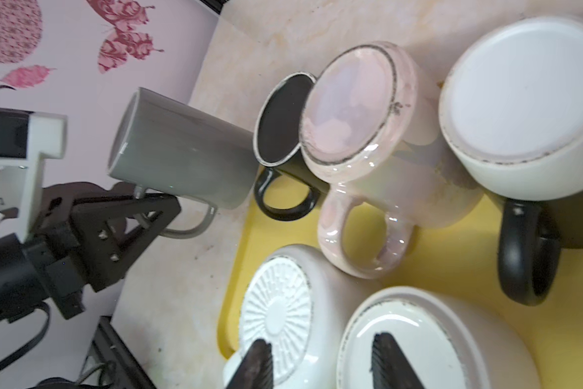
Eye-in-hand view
If a robot cleared objects in order of distance from the camera, farthest first, would the matte mug located at 547,126 be cleared before the black mug located at 276,145?
[A] no [B] yes
A
Is it wrong to say the matte mug located at 547,126 isn't to the left of the black mug located at 276,145?
[A] no [B] yes
A
With the origin at the matte mug located at 547,126 and x increasing to the right in the image, is the black mug located at 276,145's x coordinate positive or negative?
[A] positive [B] negative
B
